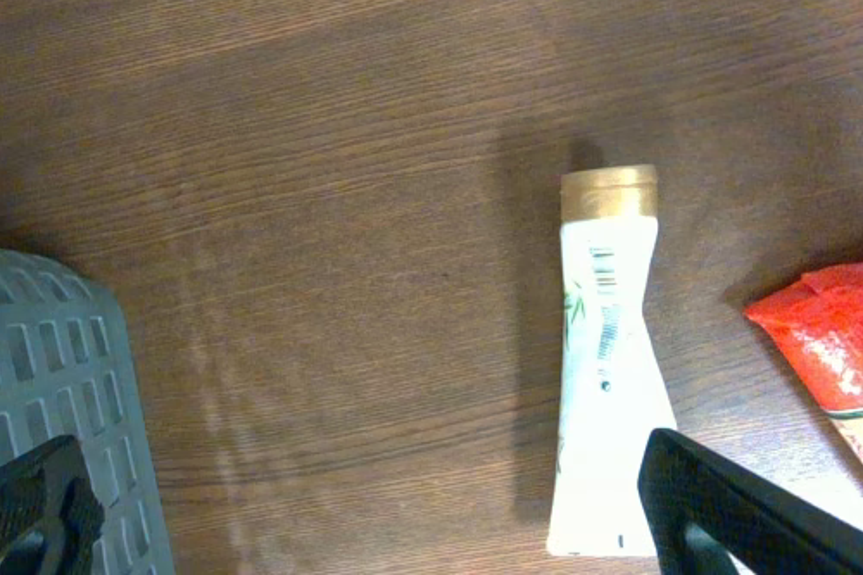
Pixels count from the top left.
Direction in the image for moving the tube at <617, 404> to the gold cap at <613, 192>? Answer up or down. Answer in JSON.
Answer: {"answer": "up"}
Does the gold cap at <613, 192> measure more than 1.4 centimetres in width? Answer in JSON.
Answer: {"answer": true}
With the gripper camera fixed, should the tube be shifted right or left to centre it horizontally? Answer in JSON.
Answer: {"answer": "left"}
